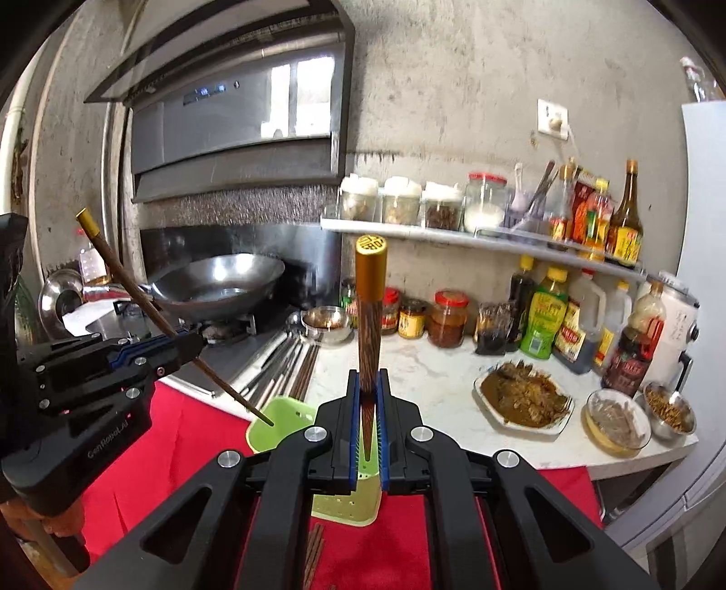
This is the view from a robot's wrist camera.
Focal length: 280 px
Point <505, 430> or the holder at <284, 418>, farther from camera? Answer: It's point <505, 430>.
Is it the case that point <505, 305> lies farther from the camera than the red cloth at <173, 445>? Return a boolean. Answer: True
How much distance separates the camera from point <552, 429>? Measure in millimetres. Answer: Around 381 millimetres.
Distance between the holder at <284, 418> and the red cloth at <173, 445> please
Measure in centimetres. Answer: Just about 23.8 centimetres.
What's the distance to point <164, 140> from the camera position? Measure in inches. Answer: Roughly 25.0 inches.
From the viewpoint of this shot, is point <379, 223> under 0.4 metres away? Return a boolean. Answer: False
